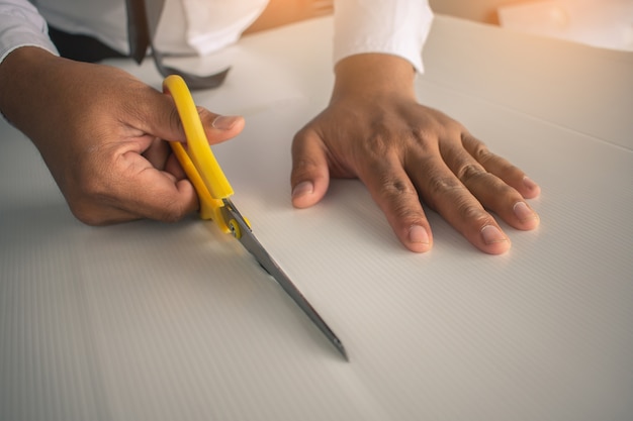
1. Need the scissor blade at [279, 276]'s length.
Maybe 118 mm.
